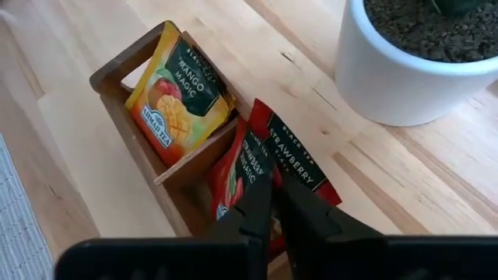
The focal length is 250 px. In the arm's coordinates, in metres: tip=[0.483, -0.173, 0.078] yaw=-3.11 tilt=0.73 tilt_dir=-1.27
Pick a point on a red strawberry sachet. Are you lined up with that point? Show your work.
Red strawberry sachet: at (292, 159)
Spot straight below the gripper: (290, 201)
Error right in the image ≈ 0.007 m
Error up in the image ≈ 0.011 m
Image right, in the arm's axes = (cos(yaw), sin(yaw)) = (cos(-3.11), sin(-3.11)) = (-1.000, -0.032)
Image up, in the arm's axes = (-sin(yaw), cos(yaw)) = (0.032, -1.000)
Move = error right × image right + error up × image up = 0.007 × (-1.000, -0.032) + 0.011 × (0.032, -1.000) = (-0.007, -0.011) m
Target = tip + move = (0.483, -0.173) + (-0.007, -0.011) = (0.476, -0.184) m
Length of the move = √((-0.007)² + (-0.011)²) = 0.013 m
Lined up (within 0.02 m)? 0.013 < 0.02, so yes
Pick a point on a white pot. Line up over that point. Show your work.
White pot: at (421, 74)
Spot straight below the gripper: (290, 201)
Error right in the image ≈ 0.068 m
Error up in the image ≈ 0.048 m
Image right, in the arm's axes = (cos(yaw), sin(yaw)) = (cos(-3.11), sin(-3.11)) = (-1.000, -0.032)
Image up, in the arm's axes = (-sin(yaw), cos(yaw)) = (0.032, -1.000)
Move = error right × image right + error up × image up = 0.068 × (-1.000, -0.032) + 0.048 × (0.032, -1.000) = (-0.066, -0.050) m
Target = tip + move = (0.483, -0.173) + (-0.066, -0.050) = (0.417, -0.223) m
Length of the move = √((-0.066)² + (-0.050)²) = 0.083 m
Already lined up (within 0.02 m)? 0.083 ≥ 0.02, so no
